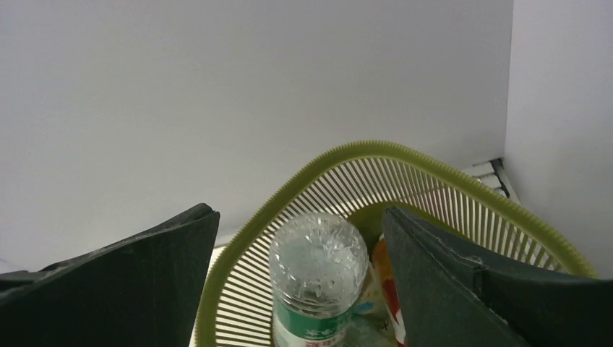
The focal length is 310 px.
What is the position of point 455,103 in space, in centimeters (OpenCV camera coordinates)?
(21.2, -9.7, 43.4)

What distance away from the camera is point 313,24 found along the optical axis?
343mm

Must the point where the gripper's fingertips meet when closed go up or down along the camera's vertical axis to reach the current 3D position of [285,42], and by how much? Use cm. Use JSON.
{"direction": "up", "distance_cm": 16.8}

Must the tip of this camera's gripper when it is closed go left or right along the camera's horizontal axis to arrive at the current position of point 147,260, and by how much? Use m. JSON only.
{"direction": "left", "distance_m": 0.041}

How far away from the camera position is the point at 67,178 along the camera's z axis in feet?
1.775

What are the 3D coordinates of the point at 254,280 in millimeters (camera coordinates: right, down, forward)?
(-49, 108, 309)

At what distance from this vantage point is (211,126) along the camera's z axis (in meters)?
0.457

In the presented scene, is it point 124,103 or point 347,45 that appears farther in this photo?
point 124,103

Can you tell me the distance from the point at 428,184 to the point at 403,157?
3.4 cm

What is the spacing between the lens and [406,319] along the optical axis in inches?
4.64

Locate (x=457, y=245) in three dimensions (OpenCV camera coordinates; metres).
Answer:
(0.046, 0.022, 0.093)

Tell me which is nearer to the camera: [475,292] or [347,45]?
[475,292]

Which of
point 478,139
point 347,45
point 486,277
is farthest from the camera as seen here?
point 478,139

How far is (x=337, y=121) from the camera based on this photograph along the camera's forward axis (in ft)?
1.497

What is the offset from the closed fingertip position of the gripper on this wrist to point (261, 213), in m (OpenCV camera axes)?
(-0.040, 0.023, 0.158)

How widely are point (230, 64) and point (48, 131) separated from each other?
0.995 ft

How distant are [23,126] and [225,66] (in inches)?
12.62

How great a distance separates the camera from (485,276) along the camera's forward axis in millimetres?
69

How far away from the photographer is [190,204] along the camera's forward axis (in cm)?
62.3

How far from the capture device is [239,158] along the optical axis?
0.515m

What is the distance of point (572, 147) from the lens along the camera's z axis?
337 mm

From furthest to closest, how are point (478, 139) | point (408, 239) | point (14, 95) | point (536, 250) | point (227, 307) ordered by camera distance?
point (478, 139) > point (14, 95) > point (227, 307) > point (536, 250) > point (408, 239)

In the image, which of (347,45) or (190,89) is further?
(190,89)

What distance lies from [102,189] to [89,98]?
221 mm

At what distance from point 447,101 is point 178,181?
0.459m

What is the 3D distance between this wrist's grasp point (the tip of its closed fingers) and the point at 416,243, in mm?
59

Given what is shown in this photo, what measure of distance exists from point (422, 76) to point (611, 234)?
0.266 meters
